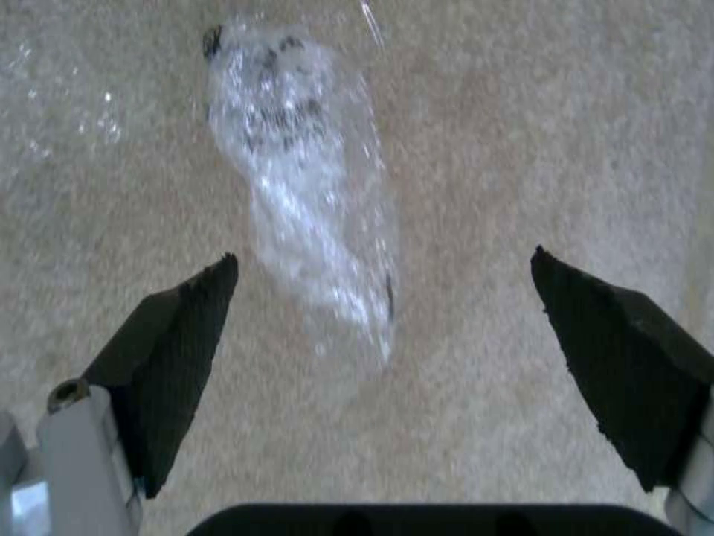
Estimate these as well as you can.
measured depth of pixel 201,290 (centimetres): 9.6
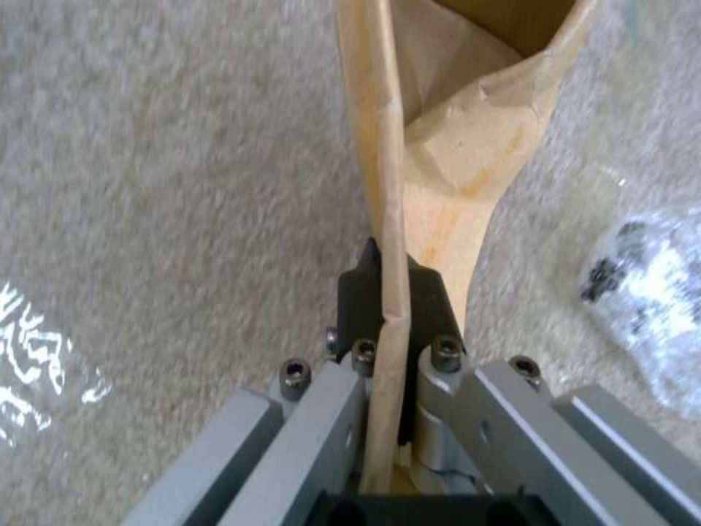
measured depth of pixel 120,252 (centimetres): 14.1
